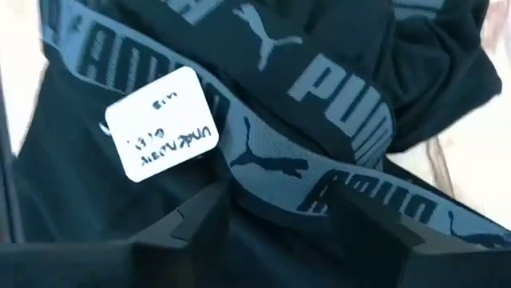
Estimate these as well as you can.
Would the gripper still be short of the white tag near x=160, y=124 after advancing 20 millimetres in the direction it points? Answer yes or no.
no
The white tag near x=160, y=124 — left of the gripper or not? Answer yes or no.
yes
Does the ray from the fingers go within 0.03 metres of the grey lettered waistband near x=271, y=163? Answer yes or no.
yes
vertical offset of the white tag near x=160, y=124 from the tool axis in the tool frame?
up by 26 millimetres
